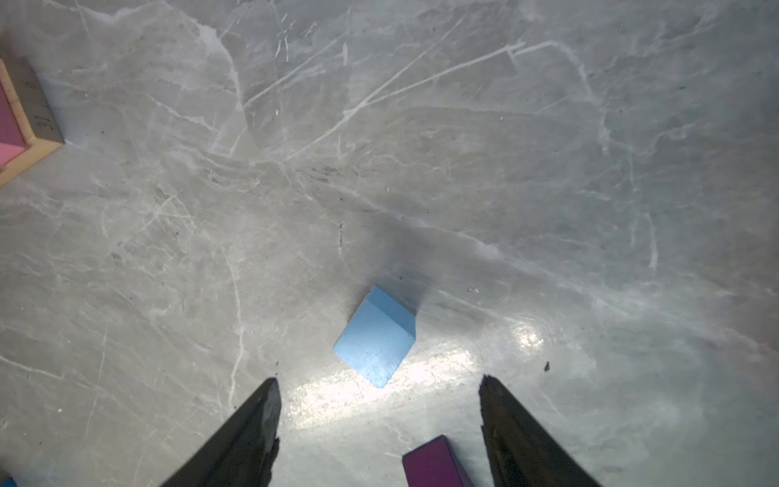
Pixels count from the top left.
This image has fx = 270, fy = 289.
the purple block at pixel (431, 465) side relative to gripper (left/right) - right
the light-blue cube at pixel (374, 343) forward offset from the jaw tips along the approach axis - 3 cm
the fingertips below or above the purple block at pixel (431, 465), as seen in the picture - above
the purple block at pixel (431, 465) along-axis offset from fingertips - 2 cm
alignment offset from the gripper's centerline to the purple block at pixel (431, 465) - right 3 cm; down 9 cm
